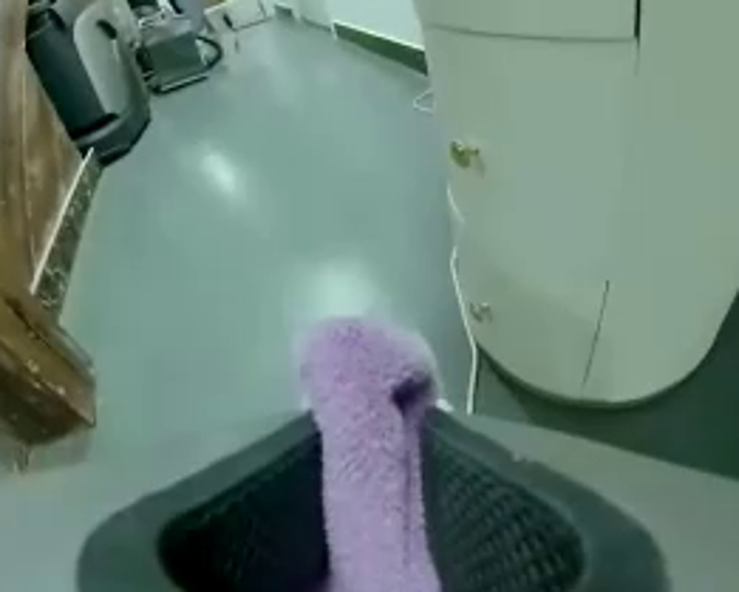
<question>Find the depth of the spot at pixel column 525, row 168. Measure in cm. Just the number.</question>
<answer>32</answer>
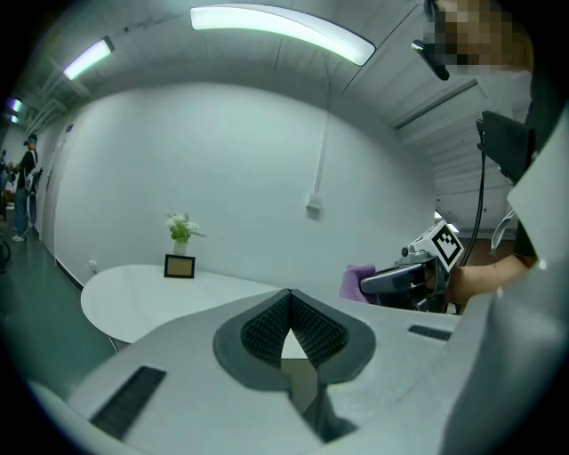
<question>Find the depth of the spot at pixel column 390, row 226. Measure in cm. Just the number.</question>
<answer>106</answer>
